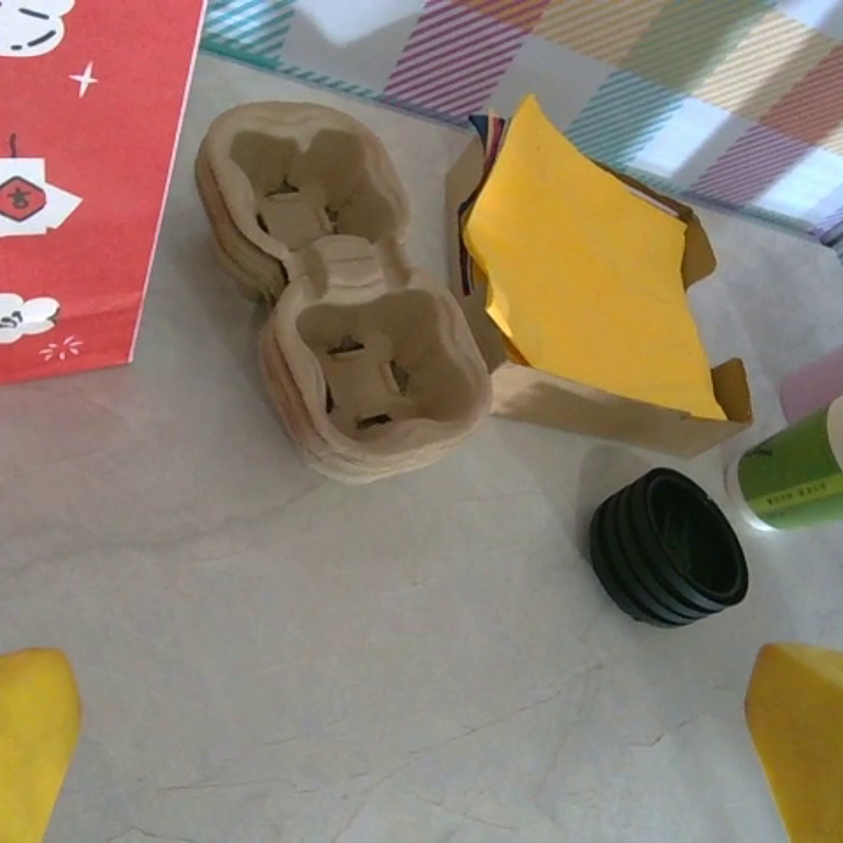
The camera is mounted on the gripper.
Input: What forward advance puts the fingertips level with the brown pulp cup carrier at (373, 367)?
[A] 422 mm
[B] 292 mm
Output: B
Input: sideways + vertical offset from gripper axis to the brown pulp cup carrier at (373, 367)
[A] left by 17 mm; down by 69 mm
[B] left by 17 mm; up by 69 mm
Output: A
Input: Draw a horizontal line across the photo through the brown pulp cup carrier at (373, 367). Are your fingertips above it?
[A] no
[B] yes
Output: A
